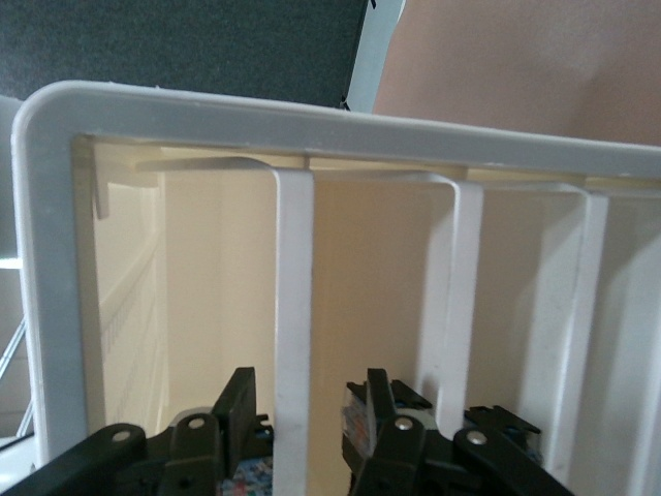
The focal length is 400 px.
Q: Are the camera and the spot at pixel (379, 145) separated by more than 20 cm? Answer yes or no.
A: No
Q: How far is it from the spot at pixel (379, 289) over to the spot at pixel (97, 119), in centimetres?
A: Approx. 13.7 cm
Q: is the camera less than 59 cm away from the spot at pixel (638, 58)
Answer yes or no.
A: Yes
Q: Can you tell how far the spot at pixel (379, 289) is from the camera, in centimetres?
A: Approx. 19.7 cm
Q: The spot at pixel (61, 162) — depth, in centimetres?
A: Approx. 9.8 cm
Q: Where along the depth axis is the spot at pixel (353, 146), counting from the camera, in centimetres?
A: Approx. 12.2 cm
